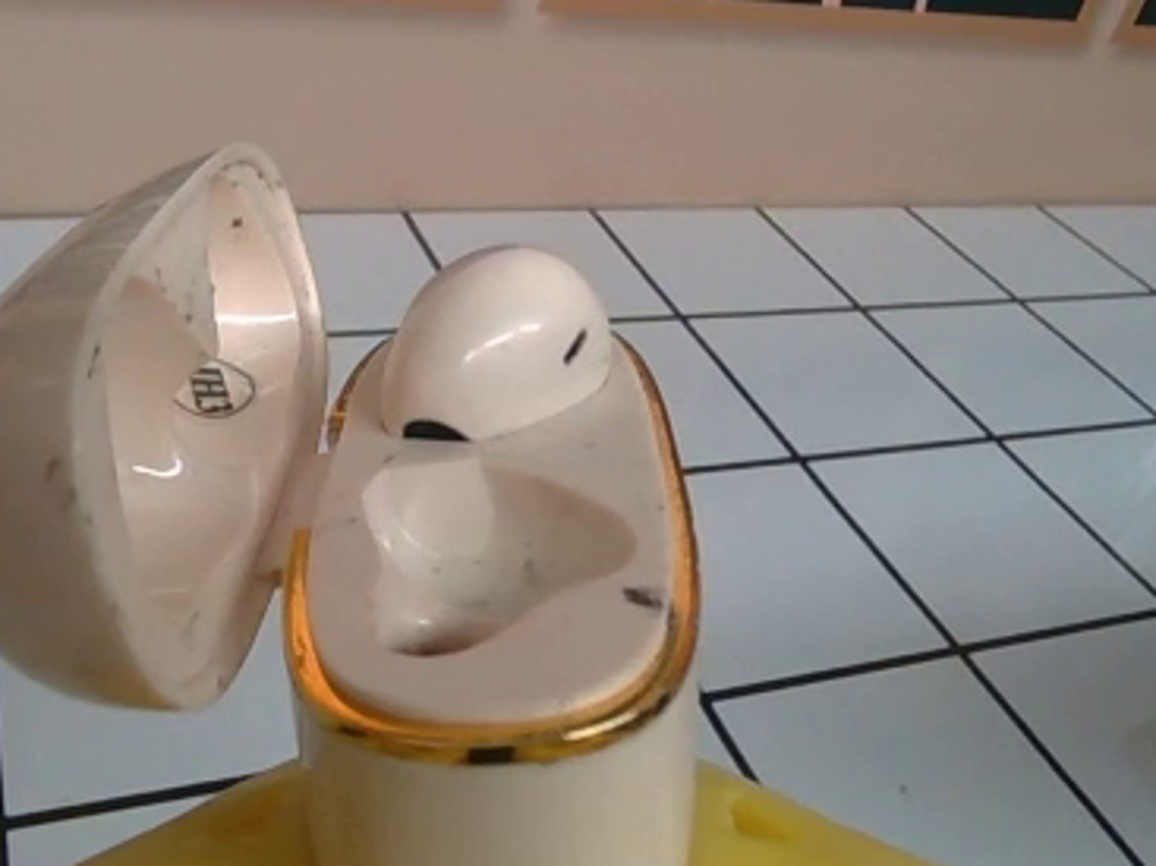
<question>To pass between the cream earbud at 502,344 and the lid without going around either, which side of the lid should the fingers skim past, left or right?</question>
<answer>right</answer>
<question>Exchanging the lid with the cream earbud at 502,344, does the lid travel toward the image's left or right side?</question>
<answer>right</answer>
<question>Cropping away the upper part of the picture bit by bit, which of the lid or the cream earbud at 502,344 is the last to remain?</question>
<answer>the lid</answer>
